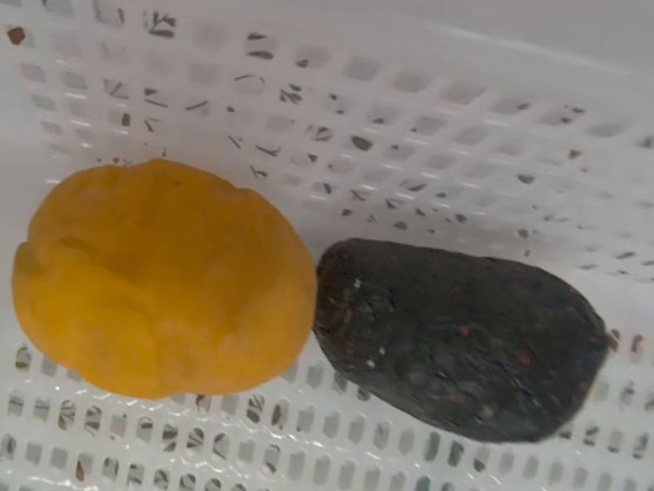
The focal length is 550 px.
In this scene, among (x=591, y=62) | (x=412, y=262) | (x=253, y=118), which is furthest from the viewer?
(x=412, y=262)

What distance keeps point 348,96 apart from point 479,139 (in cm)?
3.5

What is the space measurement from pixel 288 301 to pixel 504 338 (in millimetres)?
59

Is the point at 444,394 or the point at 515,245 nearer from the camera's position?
the point at 444,394

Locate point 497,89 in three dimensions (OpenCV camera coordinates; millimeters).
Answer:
(33, -29, 129)

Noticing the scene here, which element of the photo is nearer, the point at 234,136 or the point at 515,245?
the point at 234,136

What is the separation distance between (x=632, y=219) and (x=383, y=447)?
104 millimetres

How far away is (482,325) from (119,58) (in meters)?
0.115

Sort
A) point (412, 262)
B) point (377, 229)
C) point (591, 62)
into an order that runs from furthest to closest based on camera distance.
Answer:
point (377, 229) → point (412, 262) → point (591, 62)

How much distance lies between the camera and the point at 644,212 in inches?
6.99

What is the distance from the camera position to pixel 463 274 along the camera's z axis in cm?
16.6

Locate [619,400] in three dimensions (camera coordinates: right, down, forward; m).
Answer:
(0.106, 0.056, 0.239)

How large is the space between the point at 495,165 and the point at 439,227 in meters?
0.043

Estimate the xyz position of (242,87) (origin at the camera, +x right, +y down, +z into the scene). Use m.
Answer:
(-0.021, -0.035, 0.135)

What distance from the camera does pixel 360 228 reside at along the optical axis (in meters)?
0.203

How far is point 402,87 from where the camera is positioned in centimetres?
13.0

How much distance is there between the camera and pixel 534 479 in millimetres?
228

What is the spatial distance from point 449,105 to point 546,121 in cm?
2.1

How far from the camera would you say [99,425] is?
18.8cm

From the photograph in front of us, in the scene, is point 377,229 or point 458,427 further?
point 377,229

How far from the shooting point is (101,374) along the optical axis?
144mm

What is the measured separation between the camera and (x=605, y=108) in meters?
0.132

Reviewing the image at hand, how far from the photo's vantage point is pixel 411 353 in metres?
0.165
